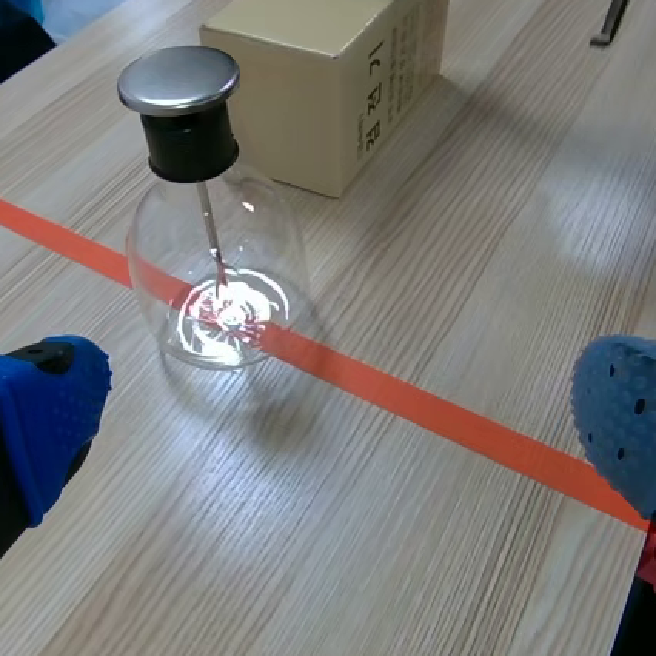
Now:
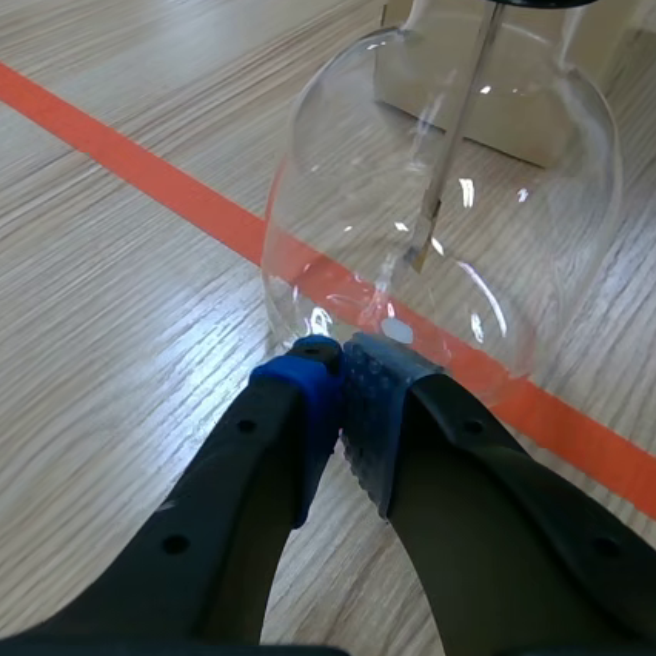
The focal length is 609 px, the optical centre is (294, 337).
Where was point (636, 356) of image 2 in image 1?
[372, 311]
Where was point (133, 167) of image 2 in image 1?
[74, 249]
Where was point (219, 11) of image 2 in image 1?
[122, 121]
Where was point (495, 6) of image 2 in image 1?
[179, 184]
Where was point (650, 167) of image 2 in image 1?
[406, 182]
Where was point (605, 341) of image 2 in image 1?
[355, 305]
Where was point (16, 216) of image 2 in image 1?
[9, 294]
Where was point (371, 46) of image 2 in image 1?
[150, 194]
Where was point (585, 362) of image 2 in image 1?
[341, 321]
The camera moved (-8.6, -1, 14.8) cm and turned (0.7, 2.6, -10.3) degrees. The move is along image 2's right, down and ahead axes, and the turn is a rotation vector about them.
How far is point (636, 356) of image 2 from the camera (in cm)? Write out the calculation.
In image 1: (372, 311)
Lens distortion: small
Without the rotation = (372, 311) rotated by (-0.7, -2.6, 10.3) degrees = (347, 330)
Disparity in x = 347 - 636 = -289 px
Pixels from centre = 347 - 294 = 53 px
Depth = (focal length * move right - pixels from centre * move ahead) / disparity = (609 * (-8.6) - 53 * 14.8) / (-289) = (-5237.4 - 784.4) / (-289) = -6021.8 / (-289) = 20.8 cm
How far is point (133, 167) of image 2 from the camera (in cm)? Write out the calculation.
In image 1: (74, 249)
Lens distortion: small
Without the rotation = (74, 249) rotated by (-0.7, -2.6, 10.3) degrees = (62, 214)
Disparity in x = 62 - 133 = -71 px
Pixels from centre = 62 - 294 = -232 px
Depth = (focal length * move right - pixels from centre * move ahead) / disparity = (609 * (-8.6) - (-232) * 14.8) / (-71) = (-5237.4 - (-3433.6)) / (-71) = -1803.8 / (-71) = 25.4 cm
